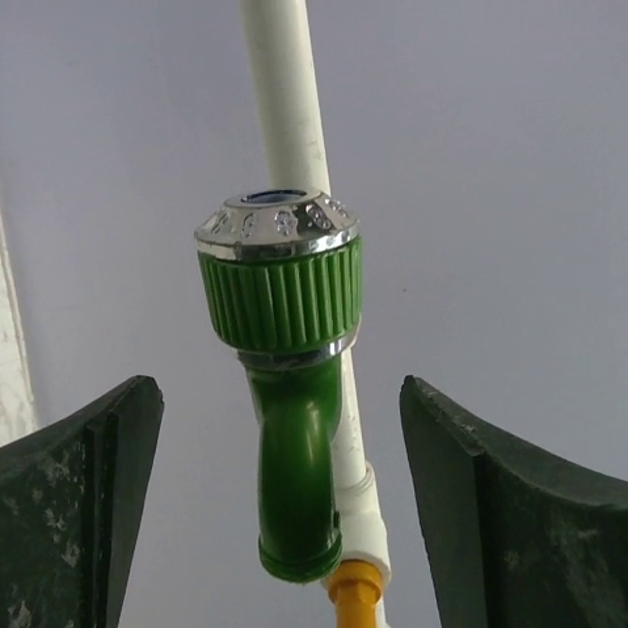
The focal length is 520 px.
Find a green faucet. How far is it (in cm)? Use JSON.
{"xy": [277, 249], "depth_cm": 10.4}
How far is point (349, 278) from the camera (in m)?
0.117
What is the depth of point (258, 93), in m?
0.191
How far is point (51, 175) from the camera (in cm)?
65.6
